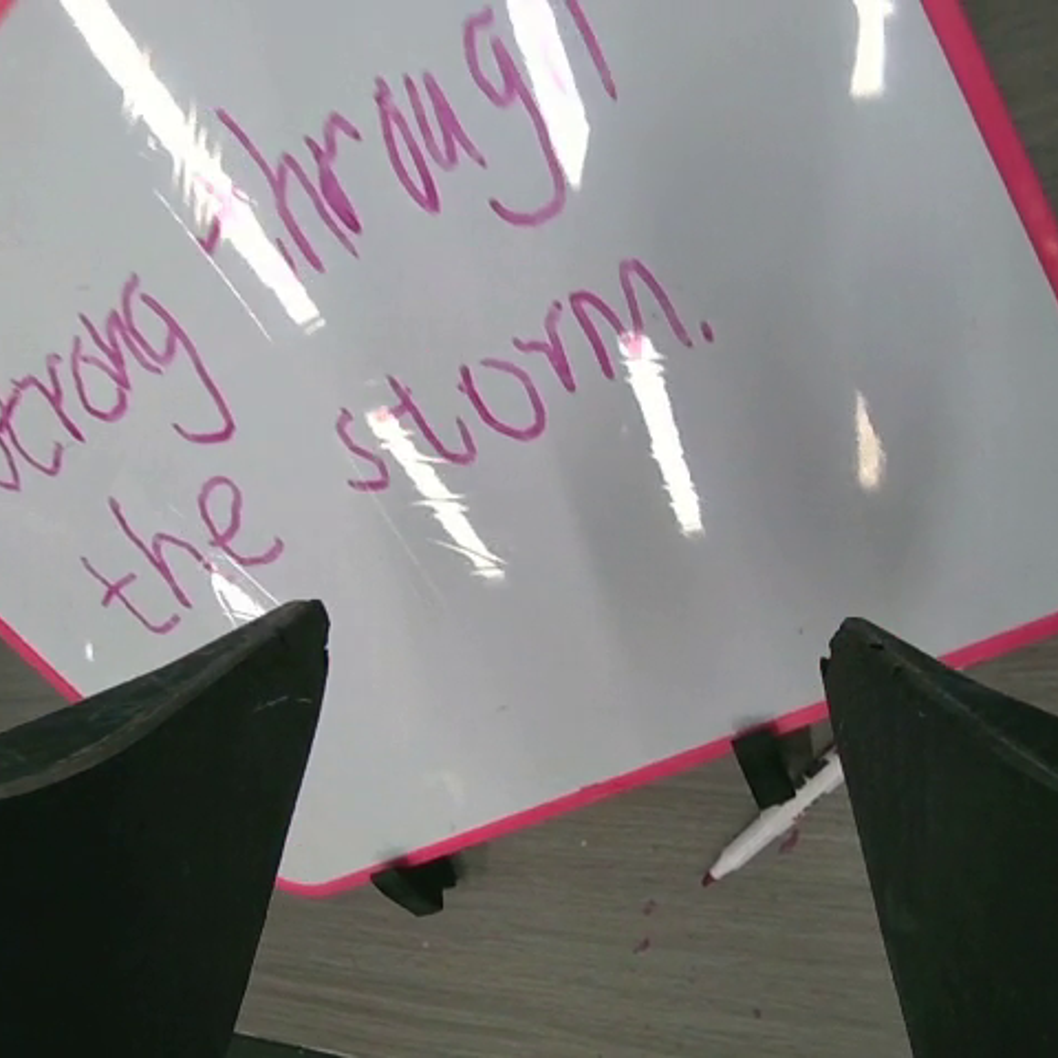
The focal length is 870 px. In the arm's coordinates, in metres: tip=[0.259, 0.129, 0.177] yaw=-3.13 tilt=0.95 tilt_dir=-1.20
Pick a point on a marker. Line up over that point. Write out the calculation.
Marker: pixel (768, 827)
Where the gripper would land: (741, 591)
Gap right in the image ≈ -0.004 m
Gap up in the image ≈ -0.084 m
Image right, in the arm's axes = (cos(yaw), sin(yaw)) = (cos(-3.13), sin(-3.13)) = (-1.000, -0.012)
Image up, in the arm's axes = (-sin(yaw), cos(yaw)) = (0.012, -1.000)
Move = gap right × image right + gap up × image up = -0.004 × (-1.000, -0.012) + (-0.084) × (0.012, -1.000) = (0.003, 0.084) m
Goal = tip + move = (0.259, 0.129) + (0.003, 0.084) = (0.262, 0.213) m
Length of the move = √(0.003² + 0.084²) = 0.084 m
Lined up before moving (within 0.02 m)? 0.084 ≥ 0.02, so no
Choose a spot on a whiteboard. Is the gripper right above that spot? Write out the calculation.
Whiteboard: pixel (607, 347)
Where the gripper would land: (741, 591)
Gap right in the image ≈ -0.022 m
Gap up in the image ≈ 0.063 m
Image right, in the arm's axes = (cos(yaw), sin(yaw)) = (cos(-3.13), sin(-3.13)) = (-1.000, -0.012)
Image up, in the arm's axes = (-sin(yaw), cos(yaw)) = (0.012, -1.000)
Move = gap right × image right + gap up × image up = -0.022 × (-1.000, -0.012) + 0.063 × (0.012, -1.000) = (0.023, -0.063) m
Goal = tip + move = (0.259, 0.129) + (0.023, -0.063) = (0.282, 0.066) m
Length of the move = √(0.023² + (-0.063)²) = 0.067 m
Lined up (within 0.02 m)? 0.067 ≥ 0.02, so no
